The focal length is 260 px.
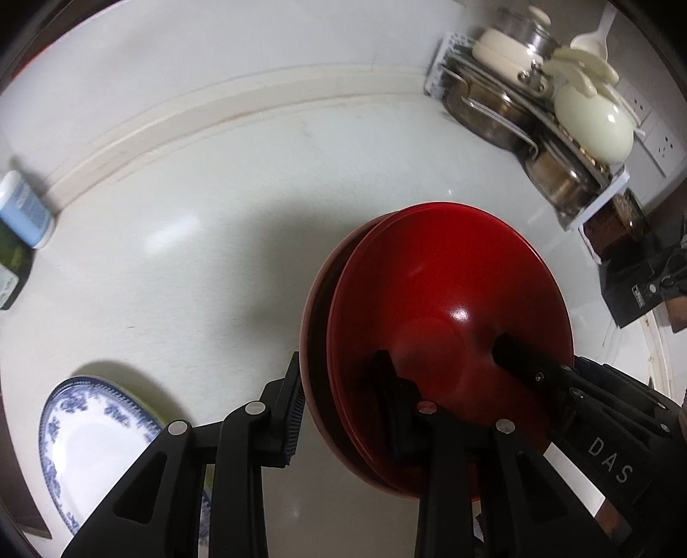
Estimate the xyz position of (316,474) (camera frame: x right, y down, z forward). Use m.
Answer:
(-0.017, 0.130, 0.154)

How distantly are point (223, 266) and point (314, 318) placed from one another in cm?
14.9

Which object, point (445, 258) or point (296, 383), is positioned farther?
point (445, 258)

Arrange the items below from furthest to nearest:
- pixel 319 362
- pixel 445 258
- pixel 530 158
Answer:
pixel 530 158, pixel 445 258, pixel 319 362

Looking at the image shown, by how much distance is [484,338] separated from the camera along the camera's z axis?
0.137 metres

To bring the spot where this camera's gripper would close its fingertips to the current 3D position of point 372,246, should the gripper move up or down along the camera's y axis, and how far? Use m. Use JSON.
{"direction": "up", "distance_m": 0.053}

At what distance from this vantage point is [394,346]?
0.133 metres

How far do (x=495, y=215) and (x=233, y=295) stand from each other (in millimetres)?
309

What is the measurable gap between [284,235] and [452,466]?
213 mm

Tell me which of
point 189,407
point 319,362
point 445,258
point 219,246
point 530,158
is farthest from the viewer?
point 530,158

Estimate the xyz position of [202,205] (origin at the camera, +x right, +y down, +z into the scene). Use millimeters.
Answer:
(-137, -85, 229)

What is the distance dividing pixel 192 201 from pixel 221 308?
0.417 feet

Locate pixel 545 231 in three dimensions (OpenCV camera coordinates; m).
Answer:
(0.300, -0.087, 0.294)

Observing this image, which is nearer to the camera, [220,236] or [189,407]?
[189,407]

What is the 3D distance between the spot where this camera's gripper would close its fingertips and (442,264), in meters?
0.073

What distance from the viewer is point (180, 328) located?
0.181m

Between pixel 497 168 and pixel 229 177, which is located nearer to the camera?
pixel 229 177

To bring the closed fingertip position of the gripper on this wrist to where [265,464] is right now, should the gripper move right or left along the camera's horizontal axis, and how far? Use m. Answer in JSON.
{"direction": "left", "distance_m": 0.023}

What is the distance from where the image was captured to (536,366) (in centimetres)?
9.1

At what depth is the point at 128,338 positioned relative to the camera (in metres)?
0.168

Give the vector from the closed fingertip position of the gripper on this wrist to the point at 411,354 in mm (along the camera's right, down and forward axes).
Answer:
(39, -1, 5)

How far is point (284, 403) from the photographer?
0.080 m

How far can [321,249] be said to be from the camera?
0.225m

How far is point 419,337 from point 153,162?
0.360 m

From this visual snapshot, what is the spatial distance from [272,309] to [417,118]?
0.379 metres

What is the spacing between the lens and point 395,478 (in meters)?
0.069

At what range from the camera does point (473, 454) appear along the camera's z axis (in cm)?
6.1
